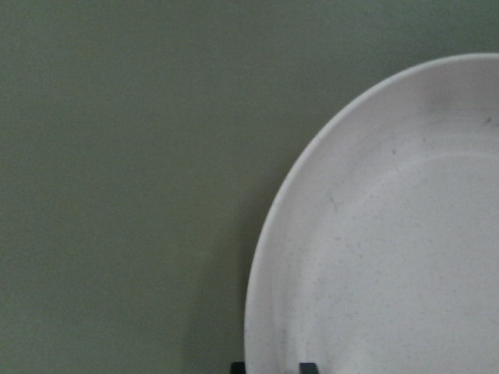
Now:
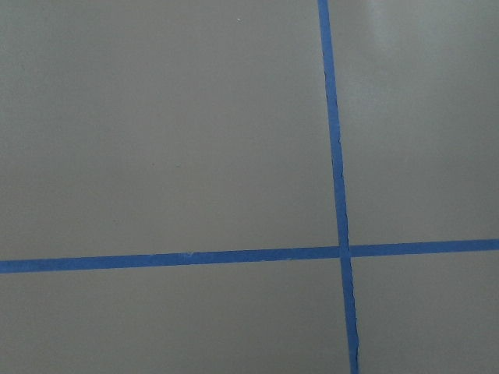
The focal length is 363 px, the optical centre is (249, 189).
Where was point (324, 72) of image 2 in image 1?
out of view
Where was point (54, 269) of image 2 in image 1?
out of view
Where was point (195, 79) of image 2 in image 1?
out of view
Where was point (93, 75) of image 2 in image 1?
out of view
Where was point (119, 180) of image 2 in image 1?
out of view
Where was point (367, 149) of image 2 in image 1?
out of view
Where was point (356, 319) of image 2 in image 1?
out of view
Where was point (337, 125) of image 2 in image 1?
out of view
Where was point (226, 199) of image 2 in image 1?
out of view
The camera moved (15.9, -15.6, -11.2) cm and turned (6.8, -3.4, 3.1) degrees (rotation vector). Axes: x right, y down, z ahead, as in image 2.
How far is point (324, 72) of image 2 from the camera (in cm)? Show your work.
Same point in image 1: out of view, so can't triangulate
Depth ≈ 34.5 cm
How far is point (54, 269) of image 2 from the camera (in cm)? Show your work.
Same point in image 1: out of view, so can't triangulate
Depth ≈ 29.4 cm
